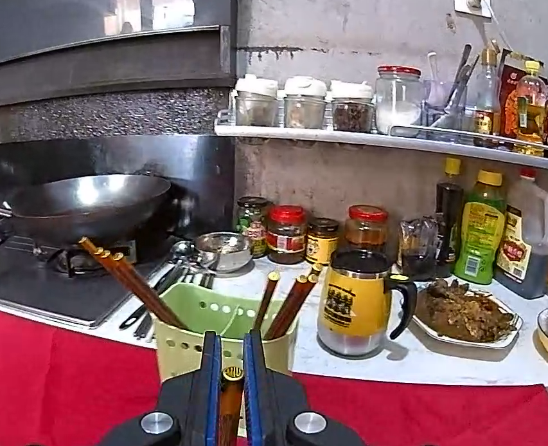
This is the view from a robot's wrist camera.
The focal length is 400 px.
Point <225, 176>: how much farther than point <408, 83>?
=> approximately 205 millimetres
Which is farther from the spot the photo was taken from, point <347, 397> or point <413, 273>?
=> point <413, 273>
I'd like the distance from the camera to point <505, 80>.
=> approximately 662 millimetres
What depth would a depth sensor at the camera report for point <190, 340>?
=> approximately 355 millimetres
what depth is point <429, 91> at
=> approximately 689 millimetres
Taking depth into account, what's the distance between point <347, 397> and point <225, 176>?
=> approximately 581 millimetres
